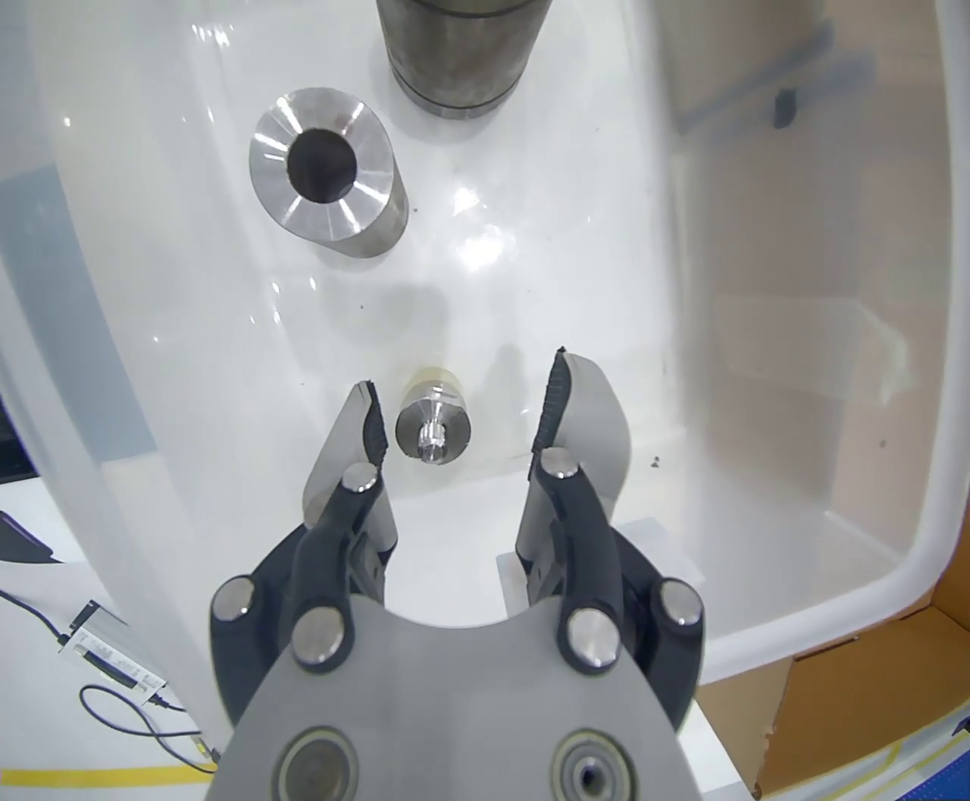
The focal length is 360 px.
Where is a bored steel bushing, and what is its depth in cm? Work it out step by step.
Pixel: (326, 177)
Endpoints: (257, 196), (393, 155)
Apparent span = √((393 - 257)² + (196 - 155)²) = 142 px
Real span ≈ 3.7 cm
Distance from the camera = focal length × real span / apparent span = 360 × 3.7 / 142 = 9.4 cm
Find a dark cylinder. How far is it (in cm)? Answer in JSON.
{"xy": [462, 54], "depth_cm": 9.3}
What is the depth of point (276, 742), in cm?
4.5
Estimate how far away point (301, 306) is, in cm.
14.6
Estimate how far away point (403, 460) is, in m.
0.169
